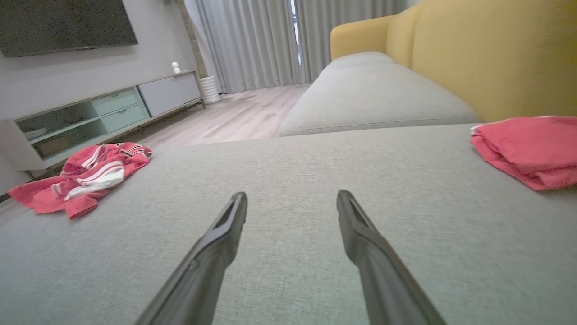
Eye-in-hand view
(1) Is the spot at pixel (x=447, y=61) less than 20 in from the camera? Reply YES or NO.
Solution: NO
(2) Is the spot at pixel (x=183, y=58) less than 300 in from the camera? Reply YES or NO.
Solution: YES
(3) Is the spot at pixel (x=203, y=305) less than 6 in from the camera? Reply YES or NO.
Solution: YES
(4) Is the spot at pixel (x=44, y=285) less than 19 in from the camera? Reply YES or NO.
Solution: YES
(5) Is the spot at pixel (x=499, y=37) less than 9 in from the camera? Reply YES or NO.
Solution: NO
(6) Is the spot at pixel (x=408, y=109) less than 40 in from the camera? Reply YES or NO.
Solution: YES
